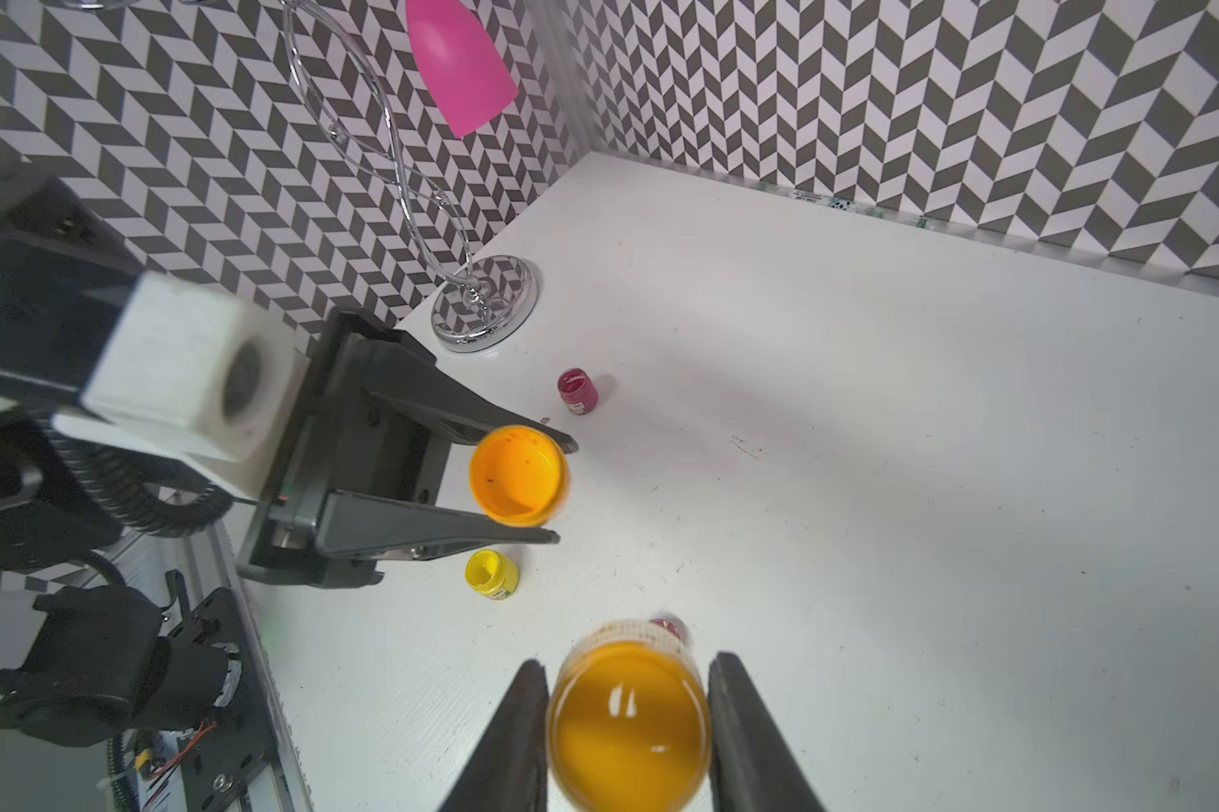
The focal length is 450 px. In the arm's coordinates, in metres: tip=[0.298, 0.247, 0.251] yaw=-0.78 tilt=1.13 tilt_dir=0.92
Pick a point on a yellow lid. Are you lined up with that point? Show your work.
Yellow lid: pixel (517, 466)
Where the gripper would land if it went straight down: (626, 686)
Gap right in the picture ≈ -0.040 m
Gap up in the picture ≈ 0.066 m
Picture right, in the arm's axes = (cos(yaw), sin(yaw)) = (cos(-0.78), sin(-0.78)) = (0.711, -0.703)
Picture up, in the arm's axes = (-sin(yaw), cos(yaw)) = (0.703, 0.711)
Move = gap right × picture right + gap up × picture up = -0.040 × (0.711, -0.703) + 0.066 × (0.703, 0.711) = (0.018, 0.075) m
Target = tip + move = (0.298, 0.247) + (0.018, 0.075) = (0.316, 0.322) m
Distance to move = √(0.018² + 0.075²) = 0.077 m
Lined up (within 0.02 m)? 0.077 ≥ 0.02, so no
